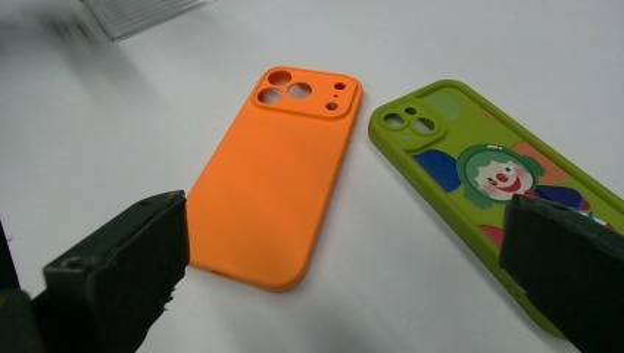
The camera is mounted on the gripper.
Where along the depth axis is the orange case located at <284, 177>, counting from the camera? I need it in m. roughly 0.180 m
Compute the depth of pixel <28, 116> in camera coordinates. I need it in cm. roughly 24.4 cm
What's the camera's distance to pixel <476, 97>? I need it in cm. roughly 20.4 cm
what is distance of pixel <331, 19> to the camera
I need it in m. roughly 0.293 m
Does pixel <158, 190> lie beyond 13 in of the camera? no
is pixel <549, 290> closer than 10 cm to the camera yes
